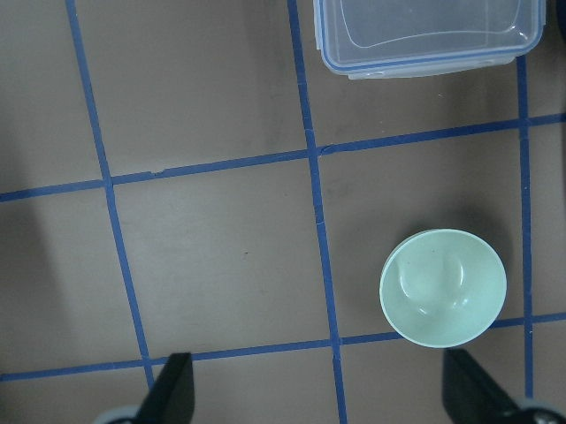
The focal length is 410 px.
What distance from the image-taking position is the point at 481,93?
0.453 meters

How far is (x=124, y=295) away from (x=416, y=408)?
0.404 meters

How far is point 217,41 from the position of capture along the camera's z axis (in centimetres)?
45.5

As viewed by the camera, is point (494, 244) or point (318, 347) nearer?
point (494, 244)

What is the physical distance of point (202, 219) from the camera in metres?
0.495

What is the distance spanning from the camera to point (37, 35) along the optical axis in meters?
0.462

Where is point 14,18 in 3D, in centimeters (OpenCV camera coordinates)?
(-30.5, -21.8, 45.9)

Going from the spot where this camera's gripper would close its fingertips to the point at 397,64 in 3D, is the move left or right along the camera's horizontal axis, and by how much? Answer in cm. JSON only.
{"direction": "right", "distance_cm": 9.2}

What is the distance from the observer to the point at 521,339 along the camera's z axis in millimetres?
508

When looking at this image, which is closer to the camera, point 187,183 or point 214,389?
point 187,183

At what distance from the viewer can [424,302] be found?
49.4 cm

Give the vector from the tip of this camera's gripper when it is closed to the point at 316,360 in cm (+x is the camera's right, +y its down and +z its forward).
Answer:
(2.8, 13.3, 36.6)

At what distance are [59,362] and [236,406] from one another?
24.2cm

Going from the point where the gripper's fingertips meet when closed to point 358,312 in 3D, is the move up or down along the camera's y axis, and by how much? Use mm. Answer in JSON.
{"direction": "down", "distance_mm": 67}

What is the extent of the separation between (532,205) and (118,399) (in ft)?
1.892

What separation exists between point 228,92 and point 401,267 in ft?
0.936

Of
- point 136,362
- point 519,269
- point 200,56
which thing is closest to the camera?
point 200,56

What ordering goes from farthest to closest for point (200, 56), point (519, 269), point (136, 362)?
point (136, 362)
point (519, 269)
point (200, 56)

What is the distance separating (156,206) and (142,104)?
11.9 centimetres

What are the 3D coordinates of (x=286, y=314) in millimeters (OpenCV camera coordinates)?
(3, 129, 515)

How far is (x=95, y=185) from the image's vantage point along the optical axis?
491 millimetres

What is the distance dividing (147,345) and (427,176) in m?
0.408

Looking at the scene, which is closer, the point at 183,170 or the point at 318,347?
the point at 183,170

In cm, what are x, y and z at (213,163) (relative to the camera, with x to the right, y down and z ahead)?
(-8.3, -5.6, 48.1)

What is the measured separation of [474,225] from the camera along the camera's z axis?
483 mm

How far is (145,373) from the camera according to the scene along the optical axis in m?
0.540

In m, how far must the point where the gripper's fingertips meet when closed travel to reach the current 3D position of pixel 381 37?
0.318
